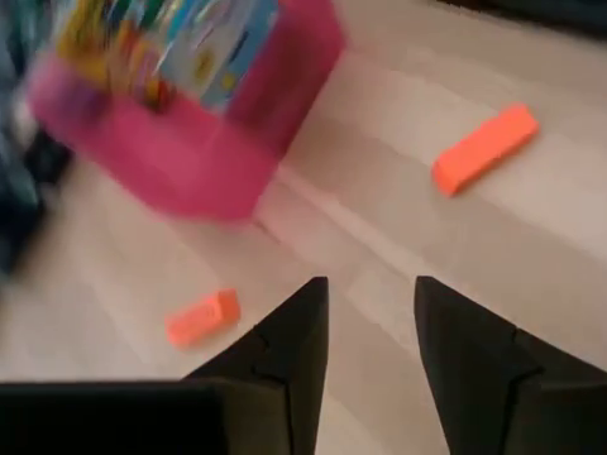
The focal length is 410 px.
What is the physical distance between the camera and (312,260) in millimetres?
262

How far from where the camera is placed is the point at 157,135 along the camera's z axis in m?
0.381

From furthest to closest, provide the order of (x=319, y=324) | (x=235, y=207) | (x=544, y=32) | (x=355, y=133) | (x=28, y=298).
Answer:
(x=28, y=298), (x=235, y=207), (x=355, y=133), (x=544, y=32), (x=319, y=324)

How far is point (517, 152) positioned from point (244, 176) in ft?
0.546

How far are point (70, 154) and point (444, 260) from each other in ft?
1.338

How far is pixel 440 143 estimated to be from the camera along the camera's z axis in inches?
9.11

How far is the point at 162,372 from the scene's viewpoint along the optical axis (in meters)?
0.313

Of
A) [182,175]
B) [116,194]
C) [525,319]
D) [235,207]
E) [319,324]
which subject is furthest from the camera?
[116,194]

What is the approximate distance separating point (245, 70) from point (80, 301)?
0.279m

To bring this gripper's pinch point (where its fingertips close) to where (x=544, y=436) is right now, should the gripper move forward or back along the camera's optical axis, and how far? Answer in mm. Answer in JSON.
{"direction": "back", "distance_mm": 59}

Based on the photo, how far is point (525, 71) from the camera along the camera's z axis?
0.213m

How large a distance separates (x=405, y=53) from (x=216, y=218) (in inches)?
6.40

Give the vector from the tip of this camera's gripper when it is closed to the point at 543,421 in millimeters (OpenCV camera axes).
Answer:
(11, 7, -58)

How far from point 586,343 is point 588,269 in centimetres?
3.3

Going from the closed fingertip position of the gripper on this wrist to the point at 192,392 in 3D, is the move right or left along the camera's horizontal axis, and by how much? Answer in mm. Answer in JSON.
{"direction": "left", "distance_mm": 29}

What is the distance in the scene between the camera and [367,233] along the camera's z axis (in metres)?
0.245

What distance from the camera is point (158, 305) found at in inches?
13.05

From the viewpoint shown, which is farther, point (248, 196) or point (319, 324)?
point (248, 196)

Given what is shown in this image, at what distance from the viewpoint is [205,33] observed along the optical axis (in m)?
0.211

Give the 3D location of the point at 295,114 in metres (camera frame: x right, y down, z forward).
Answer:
(-0.005, -0.077, 0.281)

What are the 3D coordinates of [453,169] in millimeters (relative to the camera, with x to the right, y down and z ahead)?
(81, -31, 216)

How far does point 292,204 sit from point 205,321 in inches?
3.91

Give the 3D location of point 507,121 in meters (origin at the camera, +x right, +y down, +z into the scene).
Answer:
(0.106, -0.055, 0.205)

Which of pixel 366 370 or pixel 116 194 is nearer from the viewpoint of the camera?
pixel 366 370

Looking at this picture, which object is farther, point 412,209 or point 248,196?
point 248,196

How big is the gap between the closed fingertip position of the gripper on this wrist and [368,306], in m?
0.131

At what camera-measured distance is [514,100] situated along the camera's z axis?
0.213m
